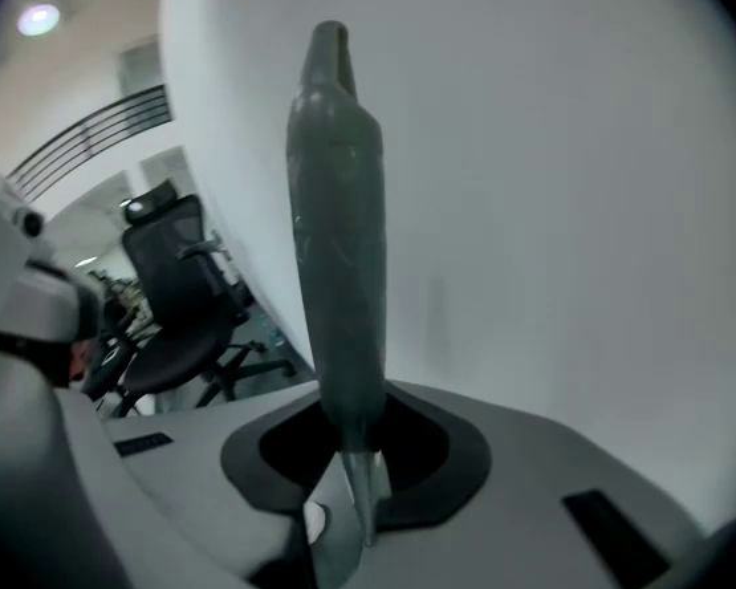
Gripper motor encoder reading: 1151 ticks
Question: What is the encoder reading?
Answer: 1151 ticks

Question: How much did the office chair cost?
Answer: Can't tell from the photo

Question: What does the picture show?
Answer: A wrist or gripper camera view of a long grey tapered part over a grey and black base, beside a pale wall, with a black office chair and a railing in the background.

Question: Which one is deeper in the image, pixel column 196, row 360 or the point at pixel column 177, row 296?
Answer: point at pixel column 177, row 296

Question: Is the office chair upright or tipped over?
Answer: Upright

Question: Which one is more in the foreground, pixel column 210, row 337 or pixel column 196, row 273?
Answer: pixel column 210, row 337

